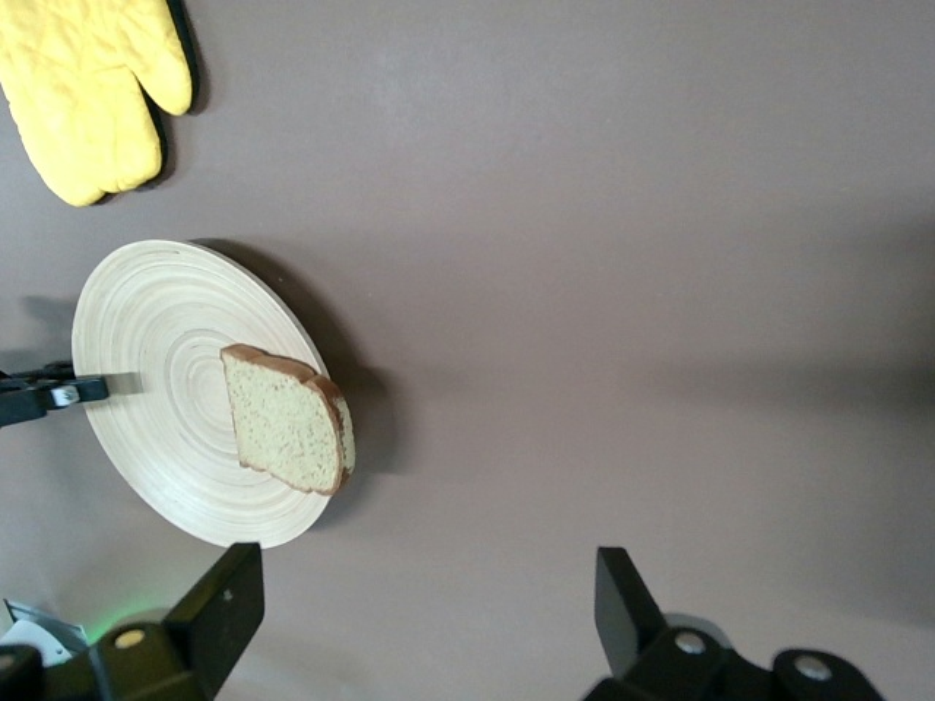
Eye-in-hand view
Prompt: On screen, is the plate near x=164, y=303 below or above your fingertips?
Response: above

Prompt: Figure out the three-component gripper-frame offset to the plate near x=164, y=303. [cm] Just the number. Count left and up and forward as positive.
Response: [+25.9, +6.5, +34.8]

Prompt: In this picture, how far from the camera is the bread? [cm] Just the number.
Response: 45.9

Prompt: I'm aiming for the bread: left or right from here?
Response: left

